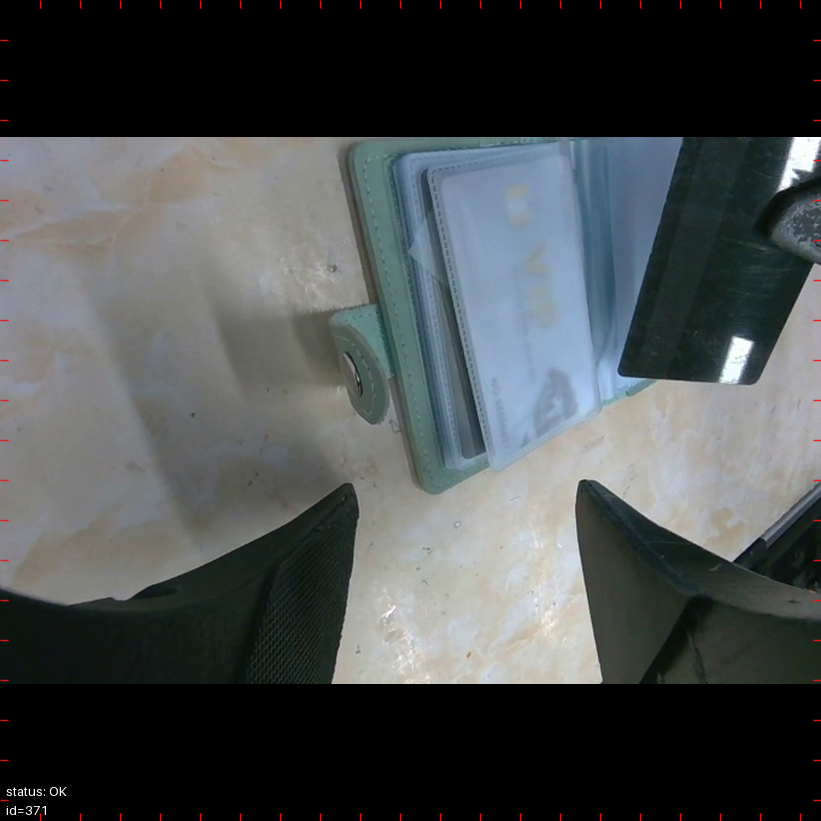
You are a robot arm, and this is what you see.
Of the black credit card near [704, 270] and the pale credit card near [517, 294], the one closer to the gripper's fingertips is the pale credit card.
